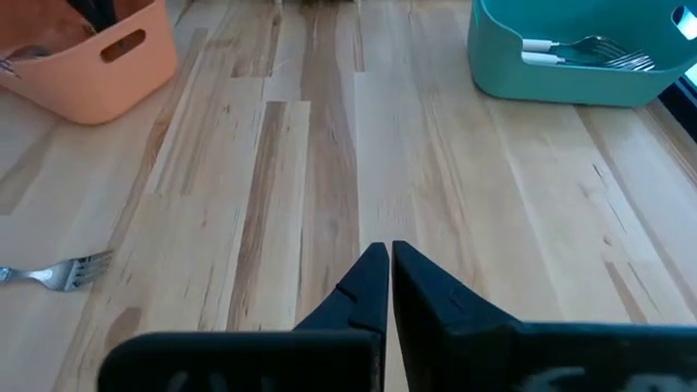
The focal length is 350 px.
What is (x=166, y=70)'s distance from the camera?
0.349m

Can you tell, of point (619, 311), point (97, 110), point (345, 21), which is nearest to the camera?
point (619, 311)

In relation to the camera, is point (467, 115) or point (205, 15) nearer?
point (467, 115)

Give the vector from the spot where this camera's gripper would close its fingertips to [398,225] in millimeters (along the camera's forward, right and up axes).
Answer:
(165, 22, -5)

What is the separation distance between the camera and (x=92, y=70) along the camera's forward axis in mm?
290

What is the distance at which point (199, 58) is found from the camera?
1.299ft

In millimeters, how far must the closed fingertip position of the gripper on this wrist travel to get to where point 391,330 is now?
135

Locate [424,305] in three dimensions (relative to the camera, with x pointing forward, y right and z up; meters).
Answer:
(0.068, 0.013, -0.021)

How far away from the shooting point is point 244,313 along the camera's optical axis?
23.3cm

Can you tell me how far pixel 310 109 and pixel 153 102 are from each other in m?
0.159

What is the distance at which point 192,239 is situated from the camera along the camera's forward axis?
26.4cm

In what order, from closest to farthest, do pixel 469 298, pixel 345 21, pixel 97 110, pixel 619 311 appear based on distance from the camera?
pixel 469 298 → pixel 619 311 → pixel 97 110 → pixel 345 21

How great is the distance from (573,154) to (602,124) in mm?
58

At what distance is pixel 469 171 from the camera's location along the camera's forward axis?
306 millimetres

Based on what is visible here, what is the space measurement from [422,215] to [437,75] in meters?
0.182

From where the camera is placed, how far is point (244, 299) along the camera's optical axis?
238 mm

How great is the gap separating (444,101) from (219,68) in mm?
246

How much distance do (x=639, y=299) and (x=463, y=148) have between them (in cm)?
17.1

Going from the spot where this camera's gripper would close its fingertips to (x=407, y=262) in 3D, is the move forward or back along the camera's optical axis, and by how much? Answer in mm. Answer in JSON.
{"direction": "back", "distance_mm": 23}

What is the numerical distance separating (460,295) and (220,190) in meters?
0.258

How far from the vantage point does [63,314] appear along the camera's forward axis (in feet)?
0.756

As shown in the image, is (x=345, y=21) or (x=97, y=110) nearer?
(x=97, y=110)

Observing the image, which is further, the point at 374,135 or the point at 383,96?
the point at 383,96

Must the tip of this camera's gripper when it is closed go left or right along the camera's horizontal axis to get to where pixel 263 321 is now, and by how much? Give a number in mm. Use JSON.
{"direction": "left", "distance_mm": 71}

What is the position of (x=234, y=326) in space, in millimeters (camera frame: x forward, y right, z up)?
(228, -78, -84)

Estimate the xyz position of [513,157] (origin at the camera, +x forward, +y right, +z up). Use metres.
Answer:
(0.316, 0.142, 0.035)

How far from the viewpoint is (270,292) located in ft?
0.793
